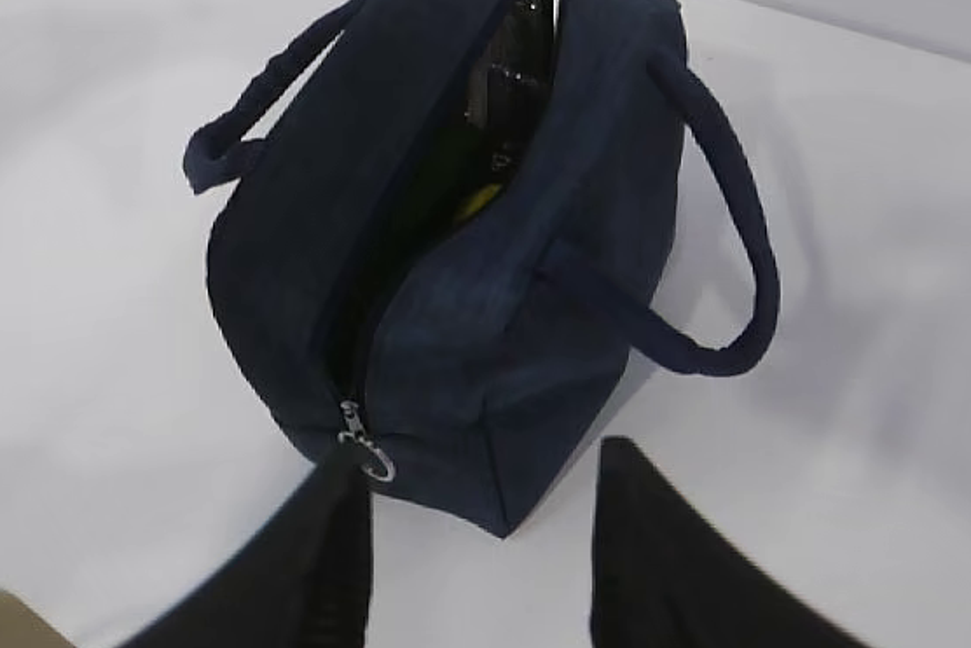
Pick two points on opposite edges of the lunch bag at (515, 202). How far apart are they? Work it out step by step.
True span ≈ 21.8 cm
Endpoints: (250, 383), (697, 78)
Apparent span = √((697 − 250)² + (383 − 78)²) = 541 px
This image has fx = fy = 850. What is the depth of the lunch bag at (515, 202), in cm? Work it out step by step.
Distance from the camera = focal length × true span / apparent span = 850 × 21.8 / 541 = 34.3 cm
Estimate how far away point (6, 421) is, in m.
0.517
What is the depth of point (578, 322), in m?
0.333
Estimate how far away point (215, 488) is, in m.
0.473
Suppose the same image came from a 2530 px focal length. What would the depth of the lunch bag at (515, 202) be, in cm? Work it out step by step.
Distance from the camera = focal length × true span / apparent span = 2530 × 21.8 / 541 = 101.9 cm
